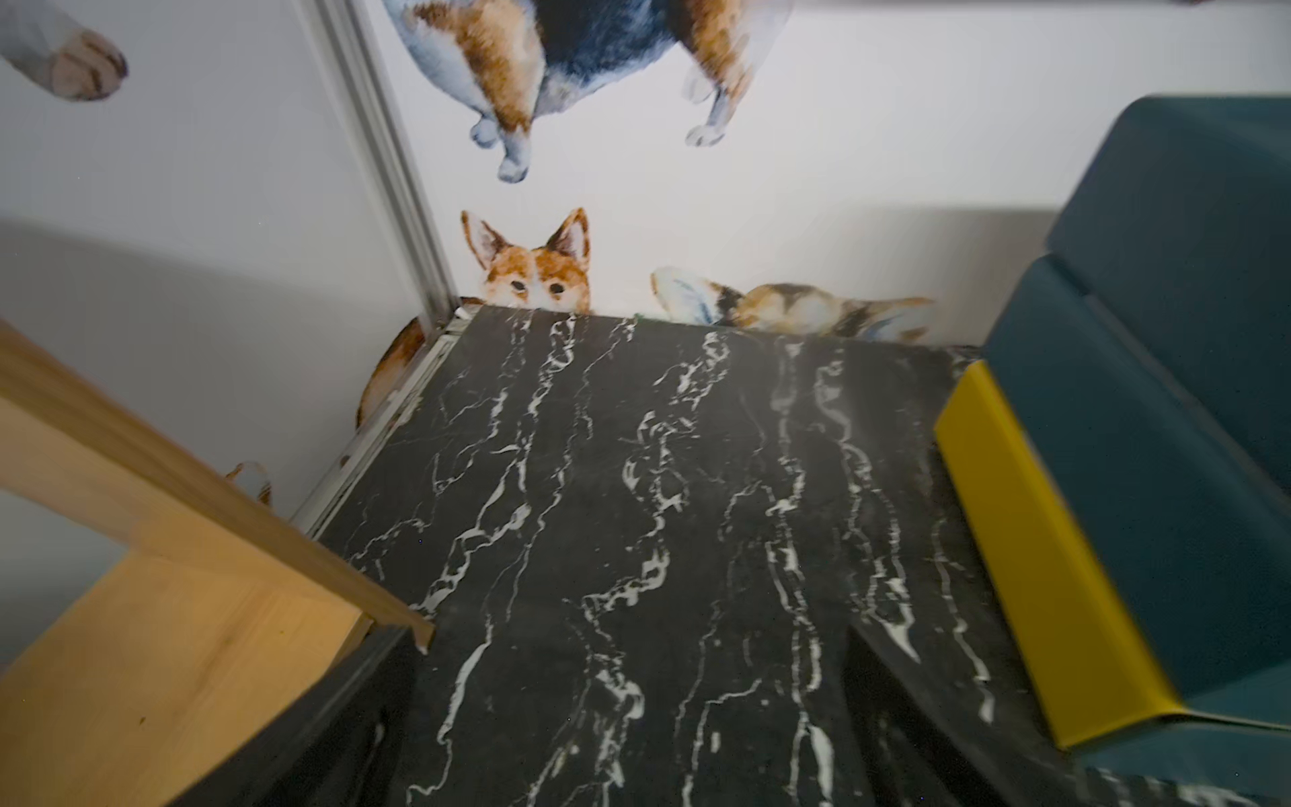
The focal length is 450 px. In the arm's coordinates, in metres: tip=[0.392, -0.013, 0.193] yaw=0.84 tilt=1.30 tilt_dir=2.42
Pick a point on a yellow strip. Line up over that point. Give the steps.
Yellow strip: pixel (1105, 687)
Going straight down, the gripper lands at: (640, 802)
Gap right in the picture ~ 0.206 m
Gap up in the picture ~ 0.028 m
Picture right, in the arm's axes = (cos(yaw), sin(yaw)) = (cos(0.84), sin(0.84)) = (0.667, 0.745)
Picture up, in the arm's axes = (-sin(yaw), cos(yaw)) = (-0.745, 0.667)
Move = gap right * picture right + gap up * picture up = 0.206 * (0.667, 0.745) + 0.028 * (-0.745, 0.667) = (0.117, 0.172) m
New position = tip + move = (0.392, -0.013) + (0.117, 0.172) = (0.509, 0.159) m
Distance to move = sqrt(0.117**2 + 0.172**2) = 0.208 m
Lined up before the move (within 0.02 m)? 0.208 >= 0.02, so no
